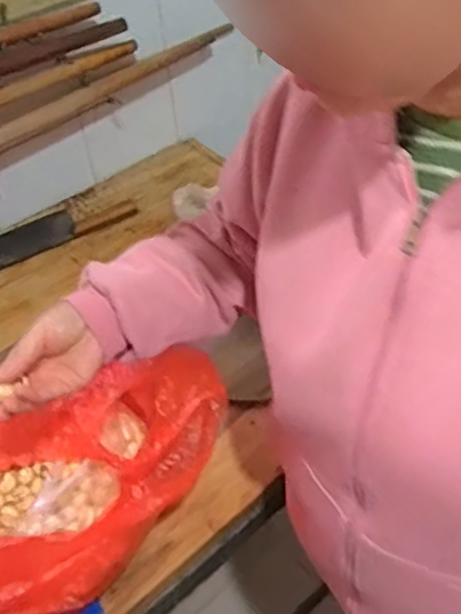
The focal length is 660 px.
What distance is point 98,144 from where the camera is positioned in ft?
4.083

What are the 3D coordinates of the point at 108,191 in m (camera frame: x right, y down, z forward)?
(-0.237, -0.227, 1.273)

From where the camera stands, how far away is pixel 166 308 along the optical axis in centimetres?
63.6

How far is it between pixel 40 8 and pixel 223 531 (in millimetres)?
833

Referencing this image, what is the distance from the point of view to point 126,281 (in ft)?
2.046

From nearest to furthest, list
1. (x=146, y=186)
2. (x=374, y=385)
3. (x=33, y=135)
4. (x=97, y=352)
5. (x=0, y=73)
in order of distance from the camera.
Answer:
(x=374, y=385)
(x=97, y=352)
(x=0, y=73)
(x=33, y=135)
(x=146, y=186)

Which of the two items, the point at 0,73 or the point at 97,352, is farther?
the point at 0,73

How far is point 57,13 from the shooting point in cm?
105.1

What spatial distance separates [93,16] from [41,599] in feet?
2.839

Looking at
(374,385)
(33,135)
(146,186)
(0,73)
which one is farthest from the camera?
(146,186)

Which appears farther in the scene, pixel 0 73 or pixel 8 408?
pixel 0 73

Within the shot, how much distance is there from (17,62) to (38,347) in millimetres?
614

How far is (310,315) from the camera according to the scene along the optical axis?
501 mm

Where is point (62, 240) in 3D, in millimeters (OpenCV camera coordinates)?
(-290, -118, 1148)

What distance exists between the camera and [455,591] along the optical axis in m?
0.514

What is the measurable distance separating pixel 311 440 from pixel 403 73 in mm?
289

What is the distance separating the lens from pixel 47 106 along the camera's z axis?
42.91 inches

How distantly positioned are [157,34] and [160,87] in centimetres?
10.4

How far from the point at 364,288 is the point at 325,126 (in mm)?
129

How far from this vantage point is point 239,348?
97.3 centimetres

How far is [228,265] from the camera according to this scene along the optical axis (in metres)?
0.663

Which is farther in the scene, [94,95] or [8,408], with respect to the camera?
[94,95]

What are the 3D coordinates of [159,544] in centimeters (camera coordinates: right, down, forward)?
(-7.8, 26.3, 77.7)
